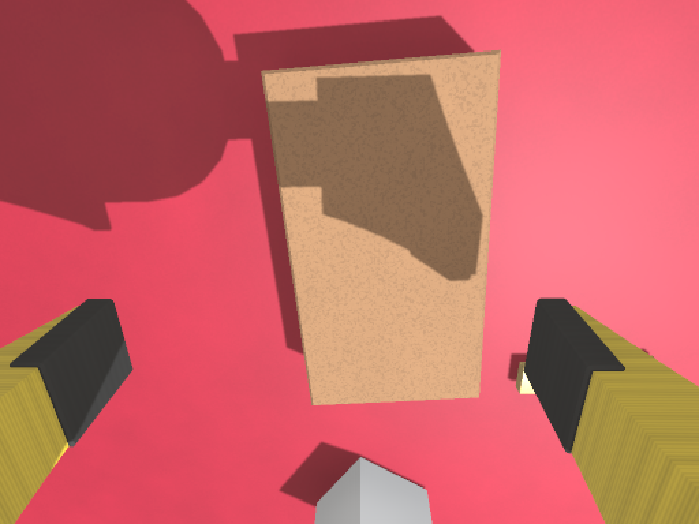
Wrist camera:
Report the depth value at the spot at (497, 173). 135 mm
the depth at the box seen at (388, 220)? 116 mm
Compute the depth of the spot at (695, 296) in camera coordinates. 152 mm
